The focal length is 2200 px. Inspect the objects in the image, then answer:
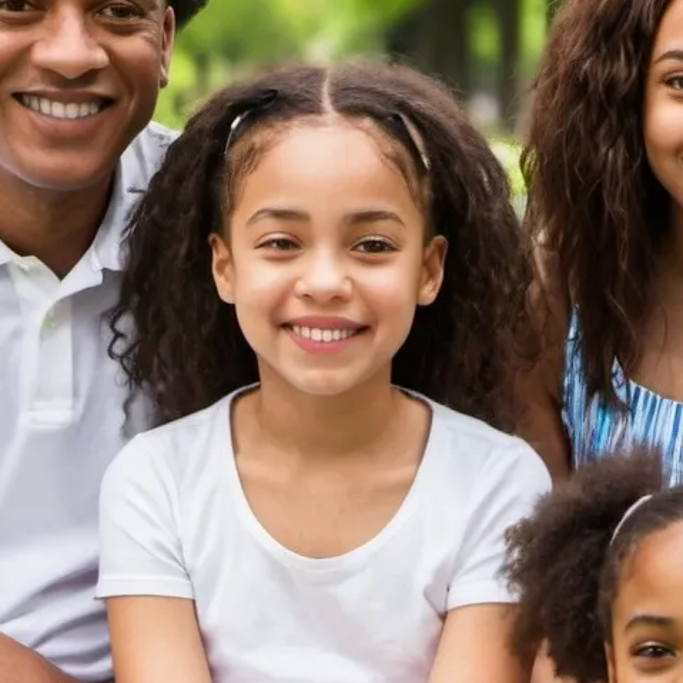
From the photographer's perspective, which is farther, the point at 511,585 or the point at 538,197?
the point at 538,197

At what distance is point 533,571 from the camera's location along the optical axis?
2875 mm

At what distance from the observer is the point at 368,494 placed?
3.15m

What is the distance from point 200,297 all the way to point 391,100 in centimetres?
42

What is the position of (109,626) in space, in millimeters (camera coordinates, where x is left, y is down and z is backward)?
(342, 420, -3242)

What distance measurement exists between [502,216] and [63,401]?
742mm

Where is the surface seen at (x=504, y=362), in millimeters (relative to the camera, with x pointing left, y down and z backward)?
(-256, 34, -3459)

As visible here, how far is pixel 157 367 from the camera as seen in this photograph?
11.2 ft

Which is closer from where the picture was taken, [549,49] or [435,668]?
[435,668]

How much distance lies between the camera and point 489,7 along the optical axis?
54115mm

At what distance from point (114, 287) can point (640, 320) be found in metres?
0.84

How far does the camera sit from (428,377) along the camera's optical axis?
11.4ft

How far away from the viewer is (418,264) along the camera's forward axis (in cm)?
319

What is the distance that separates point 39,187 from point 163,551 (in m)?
0.65

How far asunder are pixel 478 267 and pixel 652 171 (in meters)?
0.34

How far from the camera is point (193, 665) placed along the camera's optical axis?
9.93ft

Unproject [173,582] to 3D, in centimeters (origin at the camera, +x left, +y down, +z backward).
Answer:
(24, 34, -308)

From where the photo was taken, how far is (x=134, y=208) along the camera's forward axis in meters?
3.48

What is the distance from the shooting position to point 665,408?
3.42 meters

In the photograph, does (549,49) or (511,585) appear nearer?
(511,585)

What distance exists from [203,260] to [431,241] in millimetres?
366
